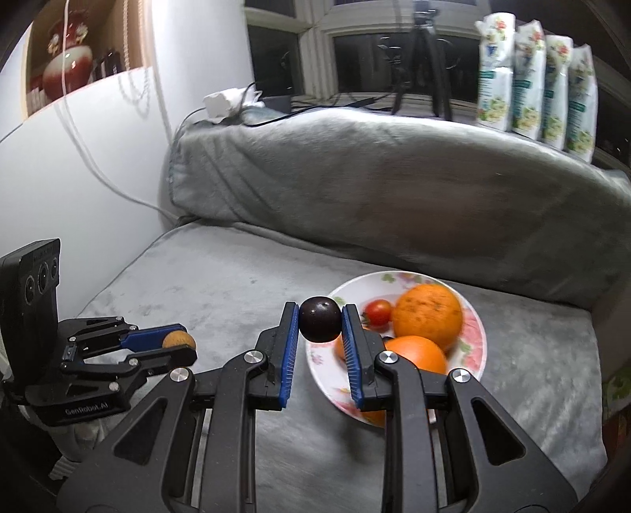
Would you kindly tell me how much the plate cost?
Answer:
I'm sorry, but the plate's price can't be told from this photo.
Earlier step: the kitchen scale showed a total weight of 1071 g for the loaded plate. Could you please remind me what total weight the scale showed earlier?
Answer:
1071 g
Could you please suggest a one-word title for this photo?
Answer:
Gripping
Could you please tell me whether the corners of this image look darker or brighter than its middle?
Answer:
Darker
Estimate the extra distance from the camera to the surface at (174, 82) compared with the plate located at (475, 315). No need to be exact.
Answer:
Around 17 cm deeper.
